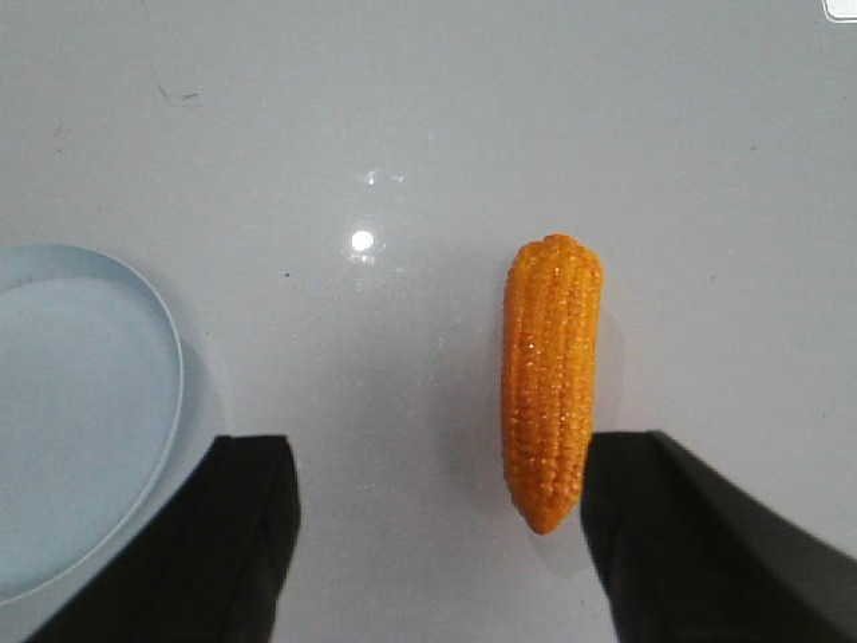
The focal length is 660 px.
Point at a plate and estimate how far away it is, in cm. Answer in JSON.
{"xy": [90, 351], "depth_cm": 37.3}
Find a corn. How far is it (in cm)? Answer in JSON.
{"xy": [555, 275], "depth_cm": 30.8}
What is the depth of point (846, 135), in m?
0.369
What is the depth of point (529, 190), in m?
0.381
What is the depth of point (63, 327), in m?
0.382
